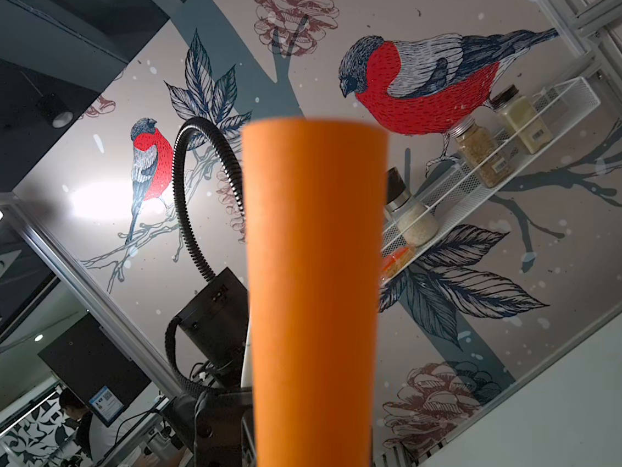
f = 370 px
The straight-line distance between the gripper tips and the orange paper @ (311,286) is 0.06 metres.
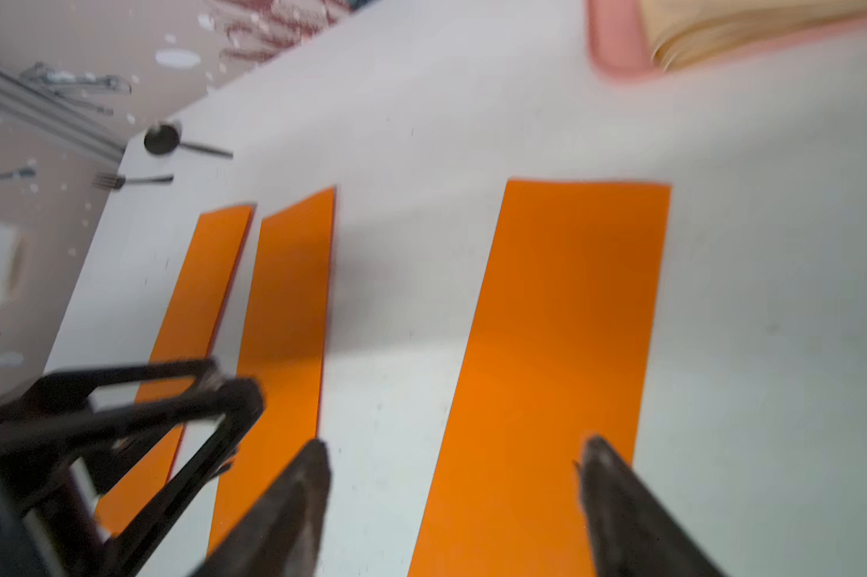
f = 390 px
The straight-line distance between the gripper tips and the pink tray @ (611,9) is 0.31 metres.
